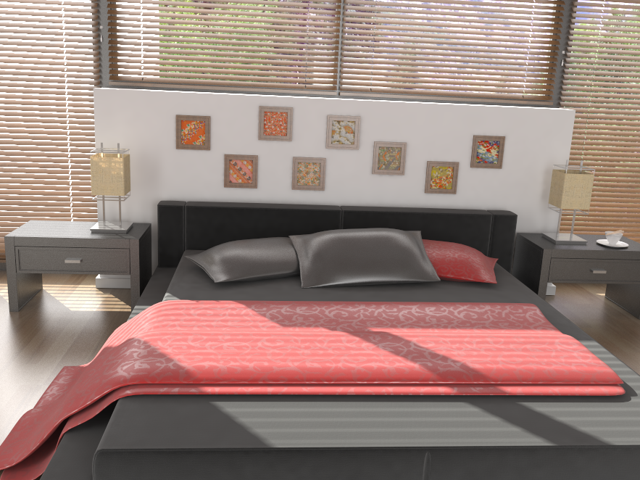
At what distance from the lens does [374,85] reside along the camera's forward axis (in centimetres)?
408

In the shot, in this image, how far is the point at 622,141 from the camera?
4317 millimetres

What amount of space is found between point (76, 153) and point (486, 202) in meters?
2.63

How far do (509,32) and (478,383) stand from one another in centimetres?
272

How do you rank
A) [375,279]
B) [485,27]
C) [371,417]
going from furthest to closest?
[485,27] → [375,279] → [371,417]

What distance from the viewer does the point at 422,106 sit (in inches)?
153

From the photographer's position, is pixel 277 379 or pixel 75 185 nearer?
pixel 277 379

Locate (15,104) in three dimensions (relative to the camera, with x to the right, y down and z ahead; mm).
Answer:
(-1862, -827, 3920)

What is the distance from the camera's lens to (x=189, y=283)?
10.3 ft

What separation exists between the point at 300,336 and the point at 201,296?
2.39ft

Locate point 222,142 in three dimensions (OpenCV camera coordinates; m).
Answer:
(-0.58, -0.58, 3.82)

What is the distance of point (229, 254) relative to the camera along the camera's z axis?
3240 mm

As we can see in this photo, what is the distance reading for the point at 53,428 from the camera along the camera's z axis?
2.07m

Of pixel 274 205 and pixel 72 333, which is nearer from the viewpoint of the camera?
pixel 72 333

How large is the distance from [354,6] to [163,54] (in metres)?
1.22

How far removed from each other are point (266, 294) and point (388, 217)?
3.60ft

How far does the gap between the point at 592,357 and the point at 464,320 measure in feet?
1.79

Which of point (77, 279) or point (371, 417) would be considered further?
point (77, 279)

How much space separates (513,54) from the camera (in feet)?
13.7

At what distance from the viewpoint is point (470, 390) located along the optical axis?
7.01 feet

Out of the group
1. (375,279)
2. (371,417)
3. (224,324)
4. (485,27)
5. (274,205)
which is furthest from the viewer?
(485,27)

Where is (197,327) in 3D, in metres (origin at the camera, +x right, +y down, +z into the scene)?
(-0.48, 0.34, 2.54)

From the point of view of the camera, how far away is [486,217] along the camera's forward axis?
389 centimetres
